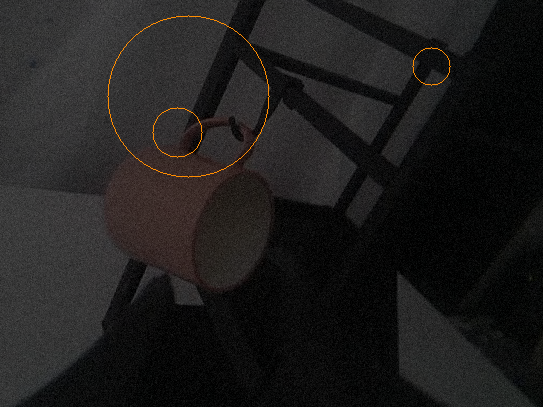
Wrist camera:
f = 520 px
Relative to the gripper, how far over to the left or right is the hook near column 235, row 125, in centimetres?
Right 0.7 centimeters

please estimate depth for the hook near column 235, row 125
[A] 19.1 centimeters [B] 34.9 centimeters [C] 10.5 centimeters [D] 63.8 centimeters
B

